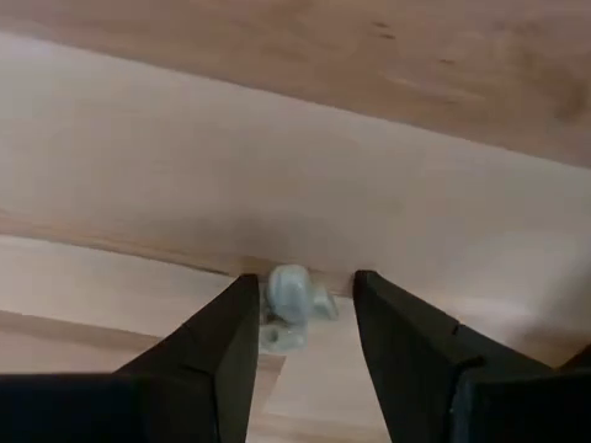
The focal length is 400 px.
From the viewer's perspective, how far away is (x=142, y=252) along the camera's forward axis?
99 mm

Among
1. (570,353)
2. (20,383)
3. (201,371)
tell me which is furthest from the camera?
(570,353)

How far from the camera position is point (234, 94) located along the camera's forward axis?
72 millimetres

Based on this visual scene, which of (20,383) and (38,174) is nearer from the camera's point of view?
(20,383)

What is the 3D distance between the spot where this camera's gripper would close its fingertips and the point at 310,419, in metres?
0.081

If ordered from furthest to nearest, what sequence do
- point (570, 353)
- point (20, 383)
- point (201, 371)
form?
point (570, 353) > point (201, 371) > point (20, 383)

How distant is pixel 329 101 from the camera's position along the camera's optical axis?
0.072 metres

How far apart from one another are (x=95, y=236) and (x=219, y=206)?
3.4 cm

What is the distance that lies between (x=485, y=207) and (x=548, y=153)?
0.016 meters

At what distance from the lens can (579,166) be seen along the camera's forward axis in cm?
8.1

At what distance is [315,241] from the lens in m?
0.096

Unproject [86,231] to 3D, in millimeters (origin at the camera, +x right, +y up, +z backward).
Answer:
(-51, -3, -95)

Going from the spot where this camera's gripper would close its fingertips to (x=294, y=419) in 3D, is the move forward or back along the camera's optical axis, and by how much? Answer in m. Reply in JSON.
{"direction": "forward", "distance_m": 0.052}

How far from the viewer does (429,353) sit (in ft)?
0.219

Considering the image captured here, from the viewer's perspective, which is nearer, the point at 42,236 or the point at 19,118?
the point at 19,118

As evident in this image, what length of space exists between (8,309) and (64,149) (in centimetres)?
7.0

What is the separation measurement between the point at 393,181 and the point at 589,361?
9.1cm

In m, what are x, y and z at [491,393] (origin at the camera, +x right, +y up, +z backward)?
(0.025, -0.022, -0.051)

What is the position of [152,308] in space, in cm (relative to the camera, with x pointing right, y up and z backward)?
(-4.2, -2.5, -11.4)

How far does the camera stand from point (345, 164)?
81mm

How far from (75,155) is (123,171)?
0.010 m

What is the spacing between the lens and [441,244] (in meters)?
0.095

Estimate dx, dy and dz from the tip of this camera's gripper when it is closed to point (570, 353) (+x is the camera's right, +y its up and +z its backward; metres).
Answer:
(0.079, -0.022, -0.015)

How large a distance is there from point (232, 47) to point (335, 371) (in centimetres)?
10.9

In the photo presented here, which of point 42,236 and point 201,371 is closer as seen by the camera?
point 201,371

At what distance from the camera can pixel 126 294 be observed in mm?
111

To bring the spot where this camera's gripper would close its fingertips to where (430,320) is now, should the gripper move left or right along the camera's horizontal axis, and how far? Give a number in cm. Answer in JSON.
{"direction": "right", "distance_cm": 2.0}
